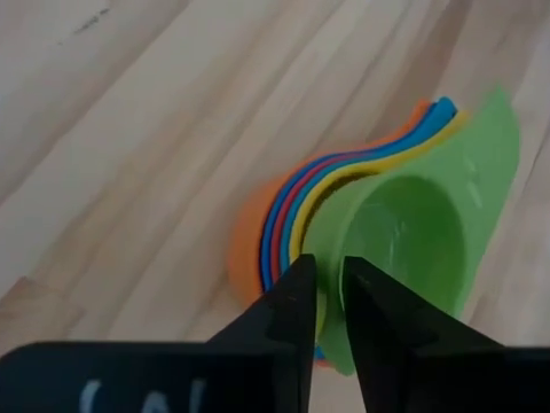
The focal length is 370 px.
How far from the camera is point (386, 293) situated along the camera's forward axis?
77 millimetres

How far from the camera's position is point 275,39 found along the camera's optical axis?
0.198 metres

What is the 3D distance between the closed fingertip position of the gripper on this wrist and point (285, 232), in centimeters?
2.6

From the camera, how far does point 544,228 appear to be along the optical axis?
28.5 centimetres

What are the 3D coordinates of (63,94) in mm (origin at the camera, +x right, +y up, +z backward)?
(-85, 45, -156)

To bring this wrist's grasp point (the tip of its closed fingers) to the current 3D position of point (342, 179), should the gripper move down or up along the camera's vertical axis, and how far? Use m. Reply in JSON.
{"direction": "up", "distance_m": 0.030}

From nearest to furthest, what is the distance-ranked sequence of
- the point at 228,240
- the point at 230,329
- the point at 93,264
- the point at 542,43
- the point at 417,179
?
the point at 230,329 < the point at 417,179 < the point at 93,264 < the point at 228,240 < the point at 542,43

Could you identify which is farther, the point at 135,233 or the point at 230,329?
the point at 135,233

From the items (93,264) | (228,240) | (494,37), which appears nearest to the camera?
(93,264)

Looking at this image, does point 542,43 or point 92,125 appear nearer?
point 92,125

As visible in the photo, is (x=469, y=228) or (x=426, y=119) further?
(x=426, y=119)

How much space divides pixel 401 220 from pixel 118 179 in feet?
0.387

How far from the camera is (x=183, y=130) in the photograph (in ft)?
0.573

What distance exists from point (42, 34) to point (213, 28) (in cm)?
7.2

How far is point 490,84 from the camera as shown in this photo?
27.1 cm

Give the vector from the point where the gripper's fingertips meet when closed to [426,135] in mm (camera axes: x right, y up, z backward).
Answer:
(45, 49, -42)

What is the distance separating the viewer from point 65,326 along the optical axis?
14.9 cm

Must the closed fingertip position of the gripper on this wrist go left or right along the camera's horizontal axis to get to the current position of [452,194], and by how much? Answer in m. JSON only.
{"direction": "right", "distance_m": 0.047}

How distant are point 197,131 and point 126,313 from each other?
0.282ft

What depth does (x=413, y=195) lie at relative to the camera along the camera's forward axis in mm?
133

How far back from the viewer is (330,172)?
5.26 inches

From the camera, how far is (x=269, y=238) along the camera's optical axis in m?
0.133

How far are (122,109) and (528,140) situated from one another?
0.298m

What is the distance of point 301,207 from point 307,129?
8.6 centimetres

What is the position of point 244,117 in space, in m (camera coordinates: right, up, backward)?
(-0.015, 0.044, -0.187)

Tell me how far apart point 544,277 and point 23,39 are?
36.1cm

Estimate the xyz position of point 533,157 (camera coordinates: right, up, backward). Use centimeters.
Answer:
(21.1, 4.0, -28.6)
